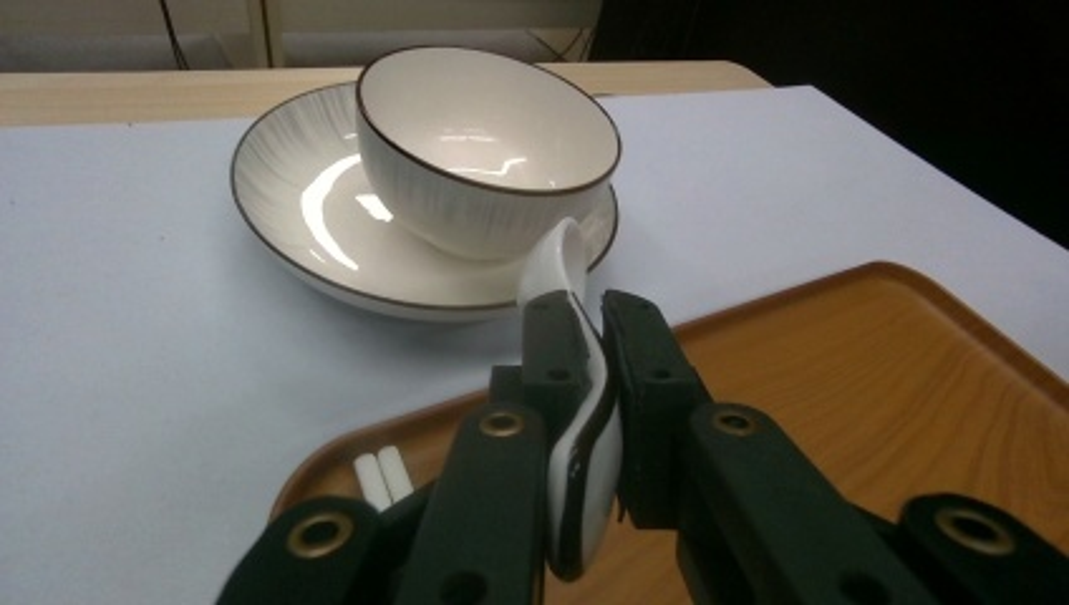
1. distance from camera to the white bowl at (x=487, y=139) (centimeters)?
28.1 centimeters.
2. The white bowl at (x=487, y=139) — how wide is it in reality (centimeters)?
10.7 centimeters.
